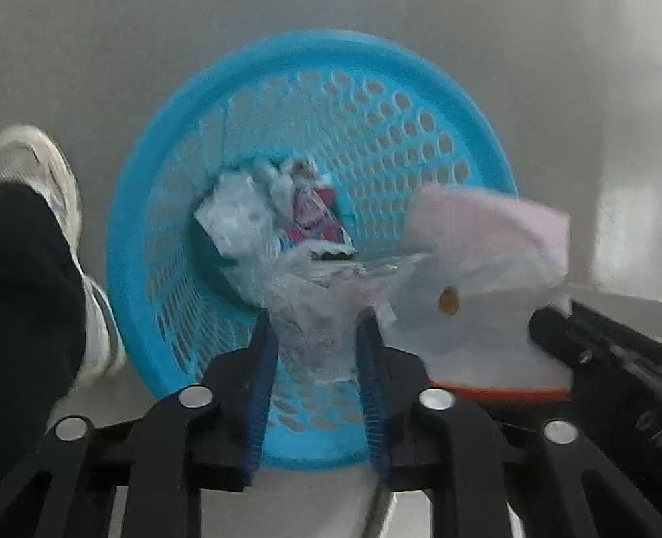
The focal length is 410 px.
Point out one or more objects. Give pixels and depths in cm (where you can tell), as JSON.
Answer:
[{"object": "pink printed wrapper", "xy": [308, 209], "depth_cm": 42.2}, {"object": "crumpled clear plastic wrapper", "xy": [318, 310]}, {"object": "blue perforated basket", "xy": [312, 62], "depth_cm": 22.5}]

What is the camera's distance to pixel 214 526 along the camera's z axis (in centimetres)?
48.9

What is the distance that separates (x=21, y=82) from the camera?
33.8cm

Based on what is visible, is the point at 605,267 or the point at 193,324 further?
the point at 605,267

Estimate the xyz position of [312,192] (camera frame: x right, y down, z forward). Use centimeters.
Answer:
(-1.9, -8.1, 42.9)

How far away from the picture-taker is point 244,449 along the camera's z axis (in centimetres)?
7.4

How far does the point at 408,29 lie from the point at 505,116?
20.0cm

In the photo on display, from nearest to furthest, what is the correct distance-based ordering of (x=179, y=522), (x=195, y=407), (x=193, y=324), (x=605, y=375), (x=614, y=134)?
(x=179, y=522), (x=195, y=407), (x=605, y=375), (x=193, y=324), (x=614, y=134)

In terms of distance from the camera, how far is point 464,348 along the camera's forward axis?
0.201 meters

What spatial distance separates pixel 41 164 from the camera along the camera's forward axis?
0.318 metres

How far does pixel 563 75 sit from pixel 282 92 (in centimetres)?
60.6

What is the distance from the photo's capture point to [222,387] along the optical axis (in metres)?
0.089

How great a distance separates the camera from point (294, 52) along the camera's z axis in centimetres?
21.2

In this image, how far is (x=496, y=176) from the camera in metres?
0.267

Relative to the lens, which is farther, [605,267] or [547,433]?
[605,267]

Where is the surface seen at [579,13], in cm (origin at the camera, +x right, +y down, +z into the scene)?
(51.6, -50.0, 60.4)

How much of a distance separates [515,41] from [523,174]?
225 millimetres

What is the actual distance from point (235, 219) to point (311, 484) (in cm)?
38.3
